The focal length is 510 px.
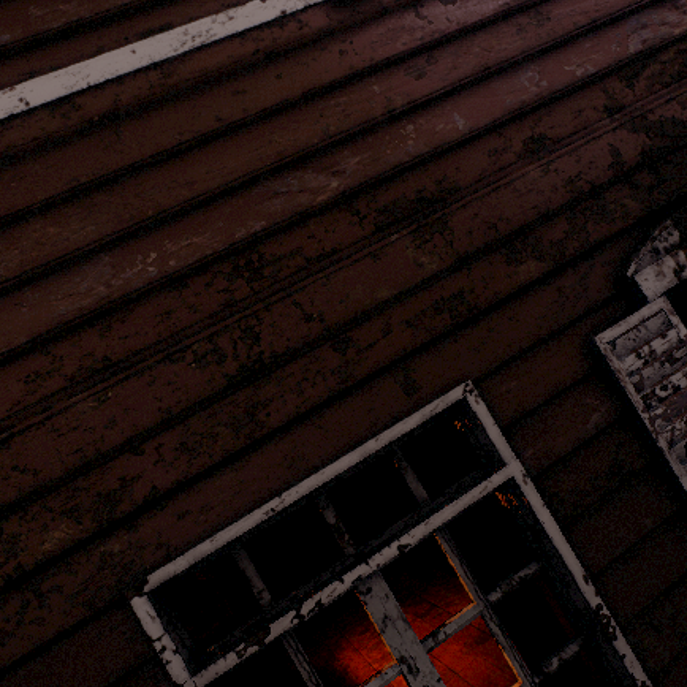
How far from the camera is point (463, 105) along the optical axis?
2.32 metres

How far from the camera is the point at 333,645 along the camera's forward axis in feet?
18.9

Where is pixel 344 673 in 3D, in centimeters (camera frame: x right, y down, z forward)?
(1, 350, 501)

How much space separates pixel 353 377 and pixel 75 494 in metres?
1.03

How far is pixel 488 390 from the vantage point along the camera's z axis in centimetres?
202

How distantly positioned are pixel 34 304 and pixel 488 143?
1.90 m

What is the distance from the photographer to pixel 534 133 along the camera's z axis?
7.86ft

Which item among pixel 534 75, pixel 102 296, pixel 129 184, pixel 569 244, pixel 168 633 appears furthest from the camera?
pixel 534 75

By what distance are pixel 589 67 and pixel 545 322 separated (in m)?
1.23

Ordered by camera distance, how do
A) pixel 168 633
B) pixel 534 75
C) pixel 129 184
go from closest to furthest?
pixel 168 633 < pixel 129 184 < pixel 534 75

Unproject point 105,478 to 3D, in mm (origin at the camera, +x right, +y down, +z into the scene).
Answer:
(-784, 444, 1547)

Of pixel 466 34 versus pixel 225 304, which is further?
pixel 466 34

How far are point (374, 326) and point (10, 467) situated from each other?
52.7 inches

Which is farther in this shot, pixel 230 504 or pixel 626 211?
pixel 626 211

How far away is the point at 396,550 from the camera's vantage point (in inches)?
67.3

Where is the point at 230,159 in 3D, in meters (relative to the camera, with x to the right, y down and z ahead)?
(-0.44, -0.68, 1.96)

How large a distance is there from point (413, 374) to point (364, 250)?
1.66ft

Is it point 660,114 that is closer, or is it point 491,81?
point 491,81

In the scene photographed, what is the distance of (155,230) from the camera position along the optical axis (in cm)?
182

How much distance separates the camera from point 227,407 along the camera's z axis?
1.72 m

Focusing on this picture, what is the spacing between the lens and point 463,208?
2176mm

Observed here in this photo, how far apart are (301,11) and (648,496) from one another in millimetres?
2381

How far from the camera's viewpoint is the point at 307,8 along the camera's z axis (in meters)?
2.23
